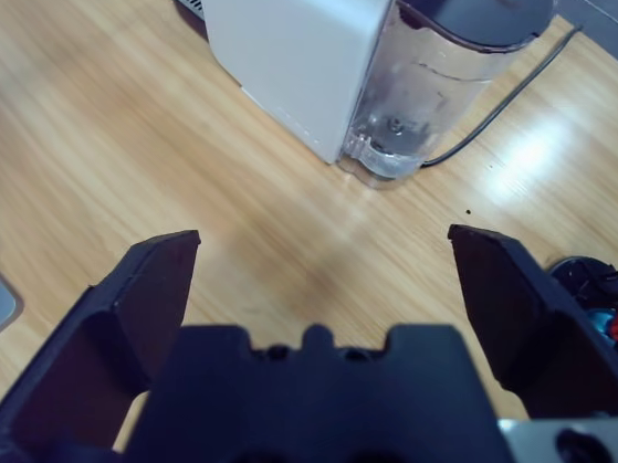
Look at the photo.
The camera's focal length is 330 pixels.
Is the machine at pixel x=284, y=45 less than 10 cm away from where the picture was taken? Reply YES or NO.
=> NO
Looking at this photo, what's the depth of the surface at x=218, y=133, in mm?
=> 330 mm
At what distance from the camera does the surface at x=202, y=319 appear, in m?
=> 0.268 m
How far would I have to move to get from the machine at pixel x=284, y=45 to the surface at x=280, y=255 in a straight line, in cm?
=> 16.7 cm
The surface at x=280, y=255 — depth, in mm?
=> 294 mm
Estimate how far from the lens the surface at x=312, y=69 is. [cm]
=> 25.3 cm
